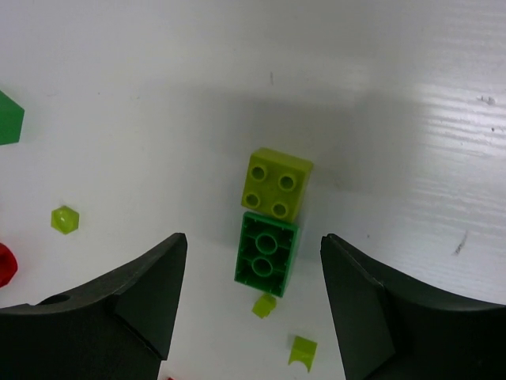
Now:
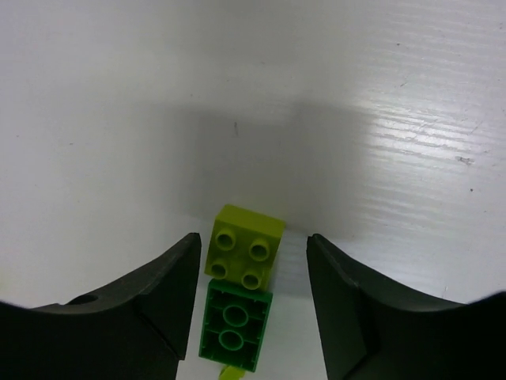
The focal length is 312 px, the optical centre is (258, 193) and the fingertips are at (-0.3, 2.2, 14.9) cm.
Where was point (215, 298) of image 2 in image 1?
[249, 226]
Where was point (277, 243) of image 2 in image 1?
[303, 176]
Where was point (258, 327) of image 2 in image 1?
[285, 255]
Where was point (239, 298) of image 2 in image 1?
[270, 226]
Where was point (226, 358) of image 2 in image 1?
[258, 283]
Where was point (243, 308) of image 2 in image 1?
[272, 236]
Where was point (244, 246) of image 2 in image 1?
[275, 177]
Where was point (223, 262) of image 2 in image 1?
[256, 192]
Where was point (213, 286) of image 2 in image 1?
[247, 214]
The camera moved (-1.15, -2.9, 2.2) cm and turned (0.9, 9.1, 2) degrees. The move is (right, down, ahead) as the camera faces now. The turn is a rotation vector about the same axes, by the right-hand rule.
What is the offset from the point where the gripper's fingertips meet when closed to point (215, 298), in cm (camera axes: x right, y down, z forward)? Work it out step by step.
Match in image 1: (249, 226)
Lens distortion: small
Without the rotation = (249, 226) rotated by (-0.9, -9.1, -2) degrees = (200, 233)
Shift in y = 233 - 298 = -65 px
Pixels from centre = 233 - 193 = 40 px
Depth = (focal length * move down - pixels from centre * move ahead) / shift = (312 * (-2.9) - 40 * 2.2) / (-65) = (-904.8 - 88) / (-65) = -992.8 / (-65) = 15.3 cm
Right of the camera = (x - centre x) * depth / focal length = (215 - 258) * 15.3 / 312 = -2.1 cm
Down from the camera = (y - centre y) * depth / focal length = (298 - 193) * 15.3 / 312 = 5.1 cm
Offset = (right, down, depth) - fingertips = (-2.1, 5.1, 15.3) - (-0.3, 2.2, 14.9) = (-1.8, 2.9, 0.4) cm
Would closing now pinch that exact spot? no
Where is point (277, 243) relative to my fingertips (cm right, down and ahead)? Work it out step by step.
Match in image 1: (303, 176)
Lens distortion: small
Without the rotation = (303, 176) rotated by (-0.9, -9.1, -2) degrees = (253, 180)
Shift in y = 180 - 243 = -63 px
Pixels from centre = 180 - 193 = -13 px
Depth = (focal length * move down - pixels from centre * move ahead) / shift = (312 * (-2.9) - (-13) * 2.2) / (-63) = (-904.8 - (-28.6)) / (-63) = -876.2 / (-63) = 13.9 cm
Right of the camera = (x - centre x) * depth / focal length = (277 - 258) * 13.9 / 312 = 0.8 cm
Down from the camera = (y - centre y) * depth / focal length = (243 - 193) * 13.9 / 312 = 2.2 cm
Offset = (right, down, depth) - fingertips = (0.8, 2.2, 13.9) - (-0.3, 2.2, 14.9) = (1.1, 0.0, -1.0) cm
Would closing now pinch that exact spot? yes
